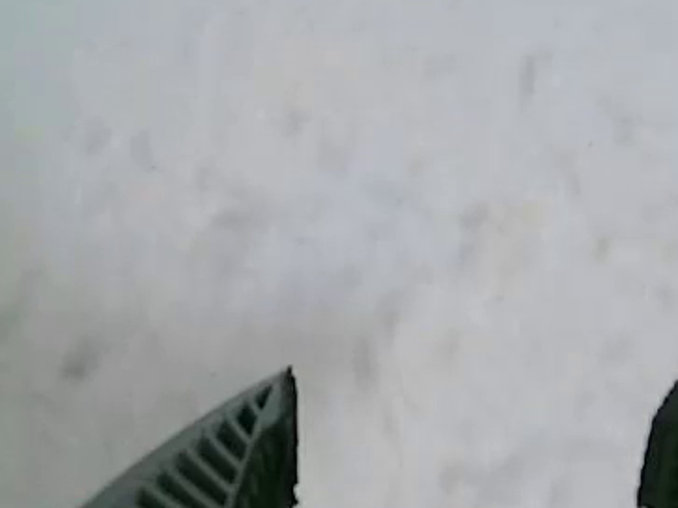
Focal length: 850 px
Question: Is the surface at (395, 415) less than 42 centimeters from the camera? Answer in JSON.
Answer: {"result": true}

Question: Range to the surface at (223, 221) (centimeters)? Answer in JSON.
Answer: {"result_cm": 19.7}

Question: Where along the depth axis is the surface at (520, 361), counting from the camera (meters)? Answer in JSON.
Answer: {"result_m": 0.185}

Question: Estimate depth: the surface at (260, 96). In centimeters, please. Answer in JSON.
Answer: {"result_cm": 20.8}

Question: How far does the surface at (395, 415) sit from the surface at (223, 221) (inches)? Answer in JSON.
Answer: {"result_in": 2.3}

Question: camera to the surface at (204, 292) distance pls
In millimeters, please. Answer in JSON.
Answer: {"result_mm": 192}

